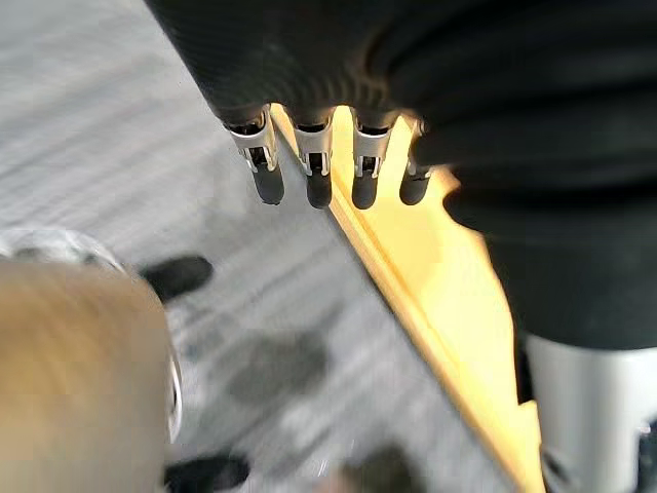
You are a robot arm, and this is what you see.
| distance between the grey floor @ x=124, y=123 and the surface at x=333, y=313 | 49 cm. |
| distance from camera to the surface at x=151, y=116 | 53 cm. |
| measured depth of the surface at x=290, y=307 | 59 cm. |
| the grey floor @ x=124, y=123 distance from lens | 52 cm. |
| the surface at x=336, y=80 distance to camera | 7 cm. |
| the surface at x=333, y=313 depth estimate | 61 cm. |
| dist the surface at x=397, y=256 to the surface at x=306, y=450 | 43 cm. |
